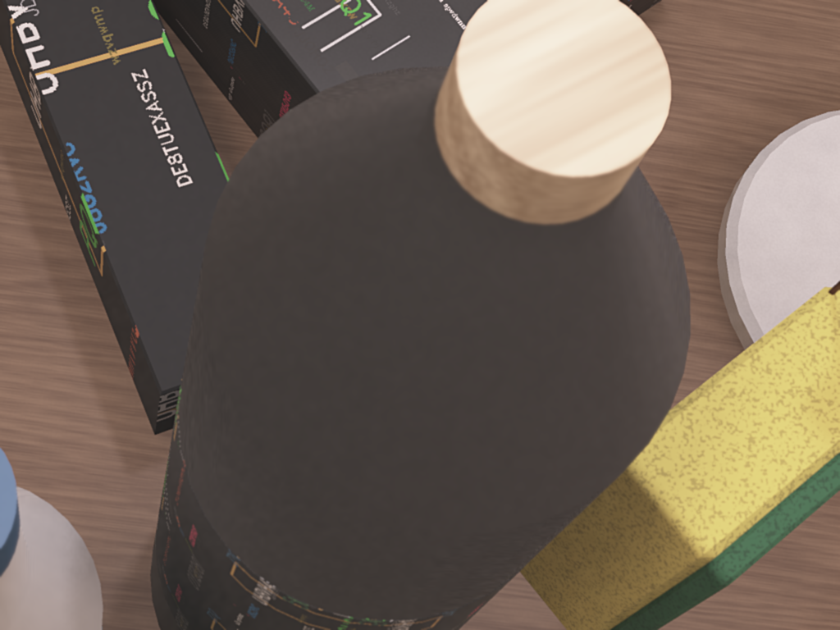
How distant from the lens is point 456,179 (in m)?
0.250

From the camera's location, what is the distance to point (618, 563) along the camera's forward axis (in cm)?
39.8

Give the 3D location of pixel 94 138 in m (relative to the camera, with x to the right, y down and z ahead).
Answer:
(-0.096, -0.052, 0.521)

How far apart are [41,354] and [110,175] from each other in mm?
61

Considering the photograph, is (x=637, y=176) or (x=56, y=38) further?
(x=56, y=38)

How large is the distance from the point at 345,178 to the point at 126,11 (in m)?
0.282

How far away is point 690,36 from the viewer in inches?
24.36

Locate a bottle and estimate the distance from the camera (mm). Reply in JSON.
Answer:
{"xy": [425, 332], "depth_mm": 270}

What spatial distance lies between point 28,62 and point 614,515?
0.800ft

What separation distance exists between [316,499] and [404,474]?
2.1cm

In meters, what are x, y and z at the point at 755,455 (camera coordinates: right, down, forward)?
(0.070, 0.029, 0.369)

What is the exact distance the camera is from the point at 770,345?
0.378 metres

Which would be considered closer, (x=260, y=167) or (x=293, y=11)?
(x=260, y=167)

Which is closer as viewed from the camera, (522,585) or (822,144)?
(522,585)

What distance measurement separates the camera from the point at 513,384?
10.86 inches

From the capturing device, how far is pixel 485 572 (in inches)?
13.30

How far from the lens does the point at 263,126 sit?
0.564 meters

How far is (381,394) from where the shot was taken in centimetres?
28.0
